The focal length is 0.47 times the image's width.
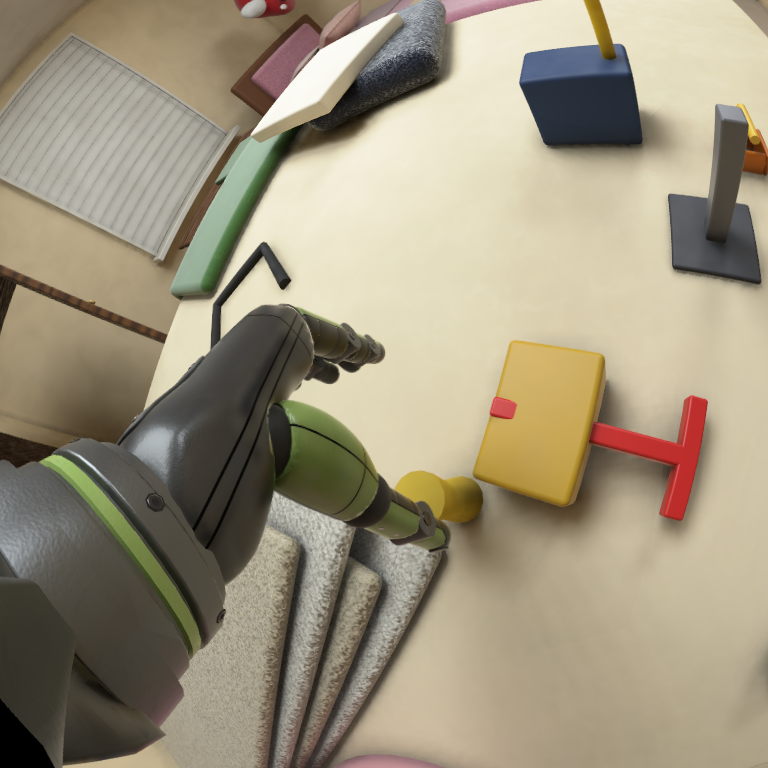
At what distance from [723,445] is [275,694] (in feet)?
1.826

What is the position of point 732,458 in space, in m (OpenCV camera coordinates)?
(0.314, 0.067, 0.211)

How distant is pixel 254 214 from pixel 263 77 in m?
2.435

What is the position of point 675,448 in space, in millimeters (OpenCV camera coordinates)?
(236, 52, 222)

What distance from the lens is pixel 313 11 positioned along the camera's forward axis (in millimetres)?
2236

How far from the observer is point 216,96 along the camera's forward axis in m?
2.390

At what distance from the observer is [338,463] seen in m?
0.103

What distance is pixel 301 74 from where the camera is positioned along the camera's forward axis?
0.801m

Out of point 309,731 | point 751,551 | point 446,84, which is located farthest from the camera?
point 446,84

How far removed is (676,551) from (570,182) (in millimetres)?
442

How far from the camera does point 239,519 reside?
7.2cm

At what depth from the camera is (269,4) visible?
1568mm

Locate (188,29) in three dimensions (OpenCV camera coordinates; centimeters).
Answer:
(-186.6, -338.4, 185.7)

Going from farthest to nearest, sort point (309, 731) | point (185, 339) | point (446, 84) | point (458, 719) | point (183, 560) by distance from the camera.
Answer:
point (185, 339) → point (446, 84) → point (309, 731) → point (458, 719) → point (183, 560)

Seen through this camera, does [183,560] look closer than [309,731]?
Yes

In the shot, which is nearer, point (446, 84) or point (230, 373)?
point (230, 373)

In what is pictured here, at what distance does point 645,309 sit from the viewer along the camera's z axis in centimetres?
29.5

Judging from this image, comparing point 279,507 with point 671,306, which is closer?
point 671,306

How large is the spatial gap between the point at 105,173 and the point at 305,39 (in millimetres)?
2148

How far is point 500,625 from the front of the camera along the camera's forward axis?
0.293 m

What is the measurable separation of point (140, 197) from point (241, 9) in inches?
69.76

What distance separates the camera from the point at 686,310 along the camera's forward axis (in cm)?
26.8

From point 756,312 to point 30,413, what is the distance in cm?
352.3
